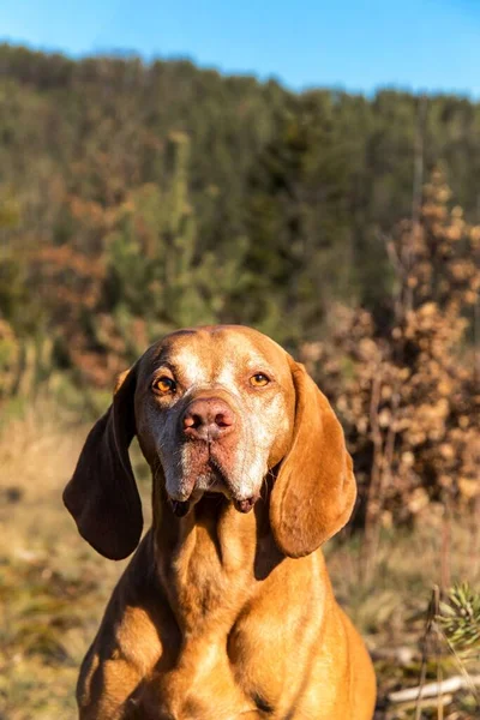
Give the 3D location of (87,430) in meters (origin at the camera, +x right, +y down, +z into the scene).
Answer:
(-1.76, 0.81, 11.02)

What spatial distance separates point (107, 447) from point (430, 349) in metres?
2.87

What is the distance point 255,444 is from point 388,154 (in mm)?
56078

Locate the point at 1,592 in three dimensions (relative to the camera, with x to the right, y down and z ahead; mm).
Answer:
(-1539, 1500, 6199)

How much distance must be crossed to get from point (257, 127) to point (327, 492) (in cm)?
5986

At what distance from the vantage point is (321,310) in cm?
2544

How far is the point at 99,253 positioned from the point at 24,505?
17.1 meters

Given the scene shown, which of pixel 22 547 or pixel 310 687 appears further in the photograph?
pixel 22 547

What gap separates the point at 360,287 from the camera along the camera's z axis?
117 ft

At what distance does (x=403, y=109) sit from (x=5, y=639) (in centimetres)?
6443

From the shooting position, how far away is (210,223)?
4394cm

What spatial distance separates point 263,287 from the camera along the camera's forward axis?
28.3 meters

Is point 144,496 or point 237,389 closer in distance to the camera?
point 237,389

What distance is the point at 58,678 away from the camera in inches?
192

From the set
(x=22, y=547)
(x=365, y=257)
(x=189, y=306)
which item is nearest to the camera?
(x=22, y=547)

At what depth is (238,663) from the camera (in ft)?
8.98

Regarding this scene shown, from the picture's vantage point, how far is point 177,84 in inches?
2771

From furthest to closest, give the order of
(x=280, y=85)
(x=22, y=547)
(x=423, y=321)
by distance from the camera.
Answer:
1. (x=280, y=85)
2. (x=22, y=547)
3. (x=423, y=321)

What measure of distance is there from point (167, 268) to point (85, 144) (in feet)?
123

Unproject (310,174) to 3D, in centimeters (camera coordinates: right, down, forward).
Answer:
(230, -607, 3144)

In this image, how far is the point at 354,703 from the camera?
3.01 m

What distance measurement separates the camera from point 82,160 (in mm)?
44438

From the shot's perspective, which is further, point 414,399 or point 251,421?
point 414,399
